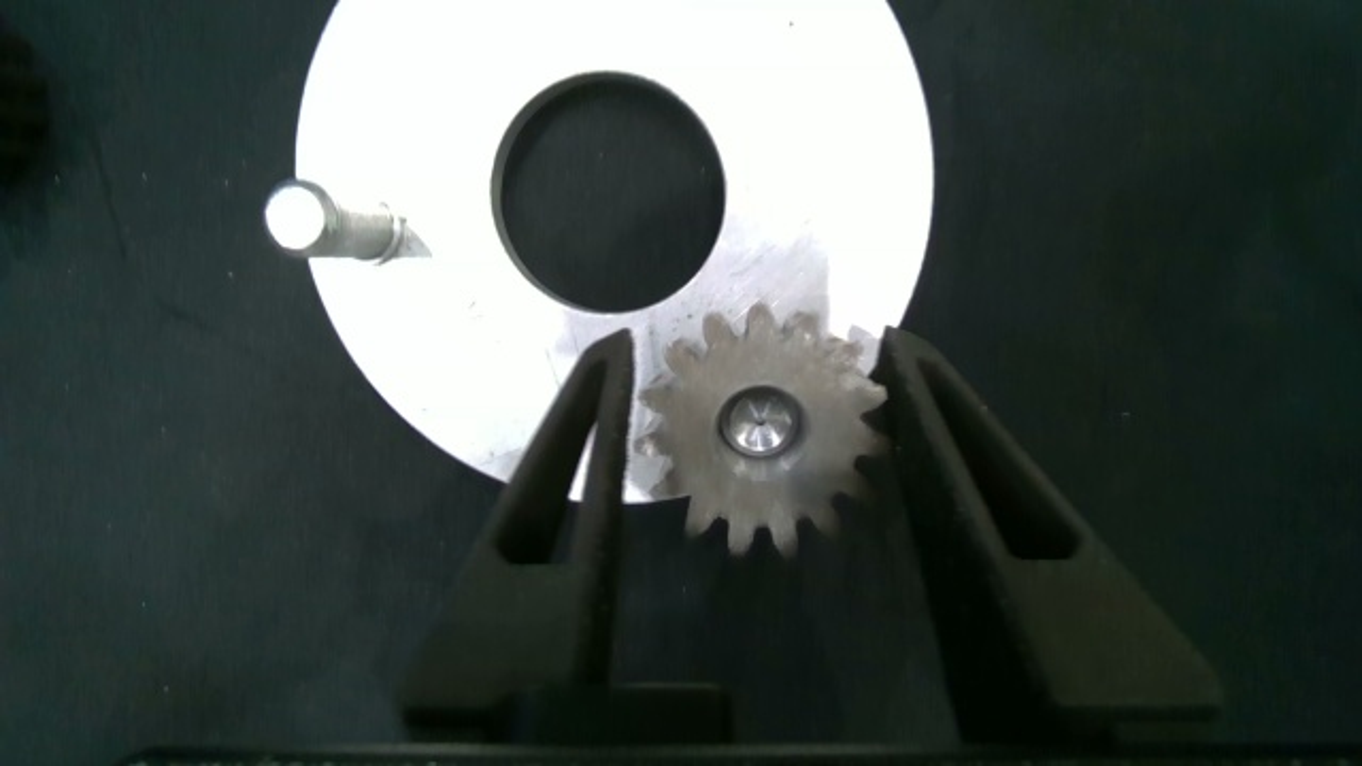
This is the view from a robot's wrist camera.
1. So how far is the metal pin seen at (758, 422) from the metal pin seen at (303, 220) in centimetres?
9.0
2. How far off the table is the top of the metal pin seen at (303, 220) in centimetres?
3.5
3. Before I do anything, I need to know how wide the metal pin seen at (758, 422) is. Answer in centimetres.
1.3
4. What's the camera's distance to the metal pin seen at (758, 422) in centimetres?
11.6
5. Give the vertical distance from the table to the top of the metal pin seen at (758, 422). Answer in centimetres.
4.8
